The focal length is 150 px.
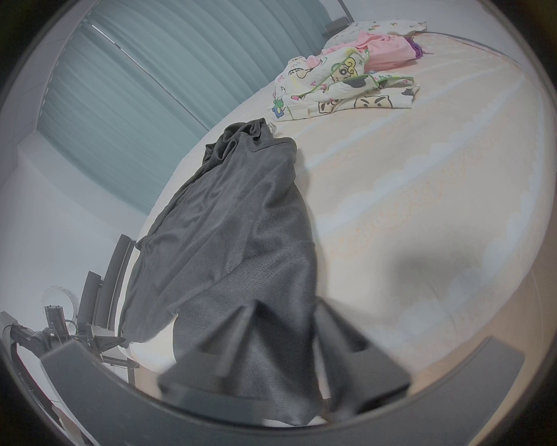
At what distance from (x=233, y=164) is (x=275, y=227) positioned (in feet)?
0.515

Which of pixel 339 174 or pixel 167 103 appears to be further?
pixel 167 103

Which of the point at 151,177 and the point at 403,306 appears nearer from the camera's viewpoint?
the point at 403,306

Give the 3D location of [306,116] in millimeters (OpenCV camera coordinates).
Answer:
(44, -165, 200)

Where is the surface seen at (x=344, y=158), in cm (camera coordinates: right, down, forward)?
(6.0, -5.9, 12.3)

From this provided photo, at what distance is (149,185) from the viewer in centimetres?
161.0

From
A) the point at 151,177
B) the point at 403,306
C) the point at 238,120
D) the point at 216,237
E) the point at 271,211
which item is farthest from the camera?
the point at 151,177

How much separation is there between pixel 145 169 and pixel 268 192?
218.7 centimetres

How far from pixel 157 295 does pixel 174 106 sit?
1.745m

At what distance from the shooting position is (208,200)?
0.231 metres

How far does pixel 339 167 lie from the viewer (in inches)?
4.77

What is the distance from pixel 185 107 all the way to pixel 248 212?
1.720 meters

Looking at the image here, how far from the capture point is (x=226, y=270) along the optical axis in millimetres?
153

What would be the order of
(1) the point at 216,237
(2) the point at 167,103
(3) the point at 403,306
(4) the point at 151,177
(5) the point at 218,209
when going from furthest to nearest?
(4) the point at 151,177 → (2) the point at 167,103 → (5) the point at 218,209 → (1) the point at 216,237 → (3) the point at 403,306

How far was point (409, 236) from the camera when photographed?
6.7 cm

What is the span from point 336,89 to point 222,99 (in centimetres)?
157.1

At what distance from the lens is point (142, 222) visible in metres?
1.810

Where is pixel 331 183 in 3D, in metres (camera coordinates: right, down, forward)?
(0.044, -0.033, 0.118)

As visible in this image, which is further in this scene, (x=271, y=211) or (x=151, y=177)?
(x=151, y=177)

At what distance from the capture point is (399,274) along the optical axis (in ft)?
0.205

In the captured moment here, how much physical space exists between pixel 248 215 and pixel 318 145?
0.360ft

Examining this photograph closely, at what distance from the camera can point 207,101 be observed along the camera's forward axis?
1.130 m

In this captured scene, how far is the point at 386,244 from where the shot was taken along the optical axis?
0.073 meters
